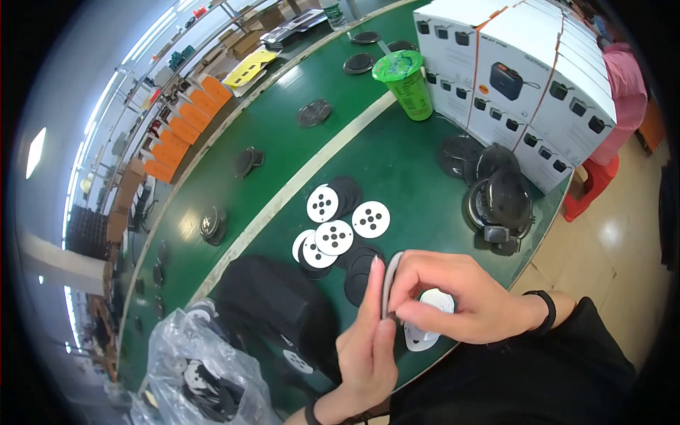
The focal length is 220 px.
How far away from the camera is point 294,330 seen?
10.61 inches

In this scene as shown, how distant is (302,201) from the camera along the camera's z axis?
0.413 meters

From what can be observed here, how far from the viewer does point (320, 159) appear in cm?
42.6

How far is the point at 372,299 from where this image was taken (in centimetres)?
14.9

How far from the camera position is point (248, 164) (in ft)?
1.587

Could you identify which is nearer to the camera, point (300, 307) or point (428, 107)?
point (300, 307)

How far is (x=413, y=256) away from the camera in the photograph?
0.477 ft

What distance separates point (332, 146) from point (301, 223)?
0.168 m

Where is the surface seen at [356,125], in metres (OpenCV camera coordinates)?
(0.019, -0.197, 0.424)

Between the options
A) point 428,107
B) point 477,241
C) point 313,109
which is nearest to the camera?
point 477,241

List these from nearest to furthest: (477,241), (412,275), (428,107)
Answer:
(412,275), (477,241), (428,107)

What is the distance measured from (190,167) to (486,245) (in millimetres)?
872

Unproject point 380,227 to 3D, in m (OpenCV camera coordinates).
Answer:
(0.054, 0.014, 0.352)

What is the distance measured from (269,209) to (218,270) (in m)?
0.205

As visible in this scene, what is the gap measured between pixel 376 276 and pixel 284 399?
40.3 centimetres

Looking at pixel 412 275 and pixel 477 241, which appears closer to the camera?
pixel 412 275

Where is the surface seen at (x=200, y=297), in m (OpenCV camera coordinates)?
(-0.387, 0.206, 0.445)

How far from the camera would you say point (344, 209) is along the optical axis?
1.194ft

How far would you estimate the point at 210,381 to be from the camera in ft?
0.984

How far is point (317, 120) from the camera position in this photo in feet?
1.528

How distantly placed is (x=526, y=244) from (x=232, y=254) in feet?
1.901

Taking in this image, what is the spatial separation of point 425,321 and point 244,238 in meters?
0.419

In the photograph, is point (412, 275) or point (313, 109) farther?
point (313, 109)
